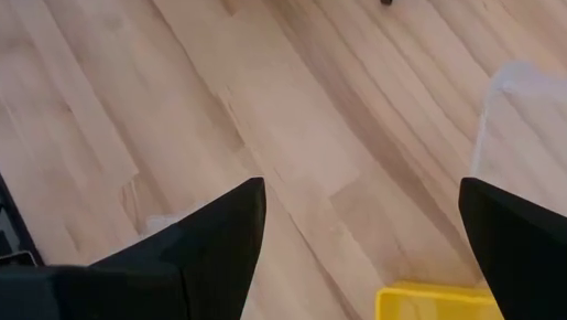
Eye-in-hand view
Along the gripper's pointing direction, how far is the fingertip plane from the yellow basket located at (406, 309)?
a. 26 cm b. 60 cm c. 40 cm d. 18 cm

d

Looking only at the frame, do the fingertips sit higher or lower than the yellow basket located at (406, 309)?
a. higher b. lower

a

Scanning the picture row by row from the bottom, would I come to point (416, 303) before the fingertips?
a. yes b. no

a

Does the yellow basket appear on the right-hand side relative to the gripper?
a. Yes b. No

a

